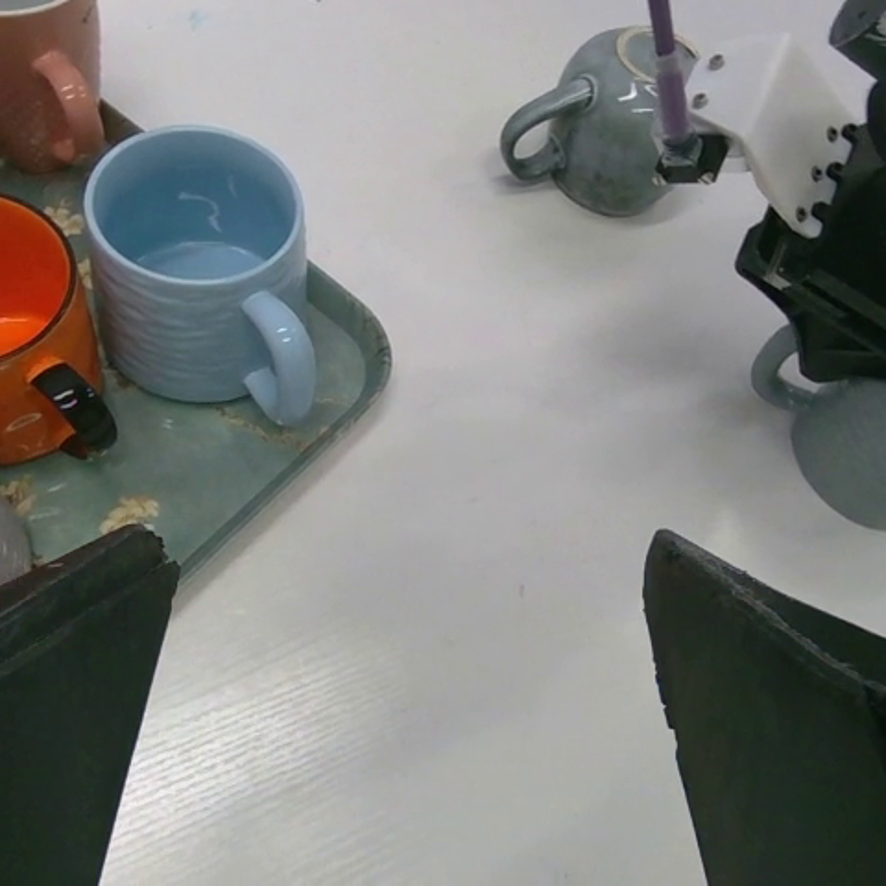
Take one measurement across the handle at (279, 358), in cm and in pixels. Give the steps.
Real size ≈ 5.7 cm
Opposite edges: (278, 297), (281, 423)
Size in the image = √((281 - 278)² + (423 - 297)²) = 126 px
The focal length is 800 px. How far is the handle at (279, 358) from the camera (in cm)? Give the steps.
Distance from the camera = focal length × real size / size in the image = 800 × 5.7 / 126 = 36.2 cm
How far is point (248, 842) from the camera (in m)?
0.31
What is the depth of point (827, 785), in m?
0.08
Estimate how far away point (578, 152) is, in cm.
46.9
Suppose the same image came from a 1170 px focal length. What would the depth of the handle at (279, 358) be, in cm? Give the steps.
Distance from the camera = focal length × real size / size in the image = 1170 × 5.7 / 126 = 52.9 cm
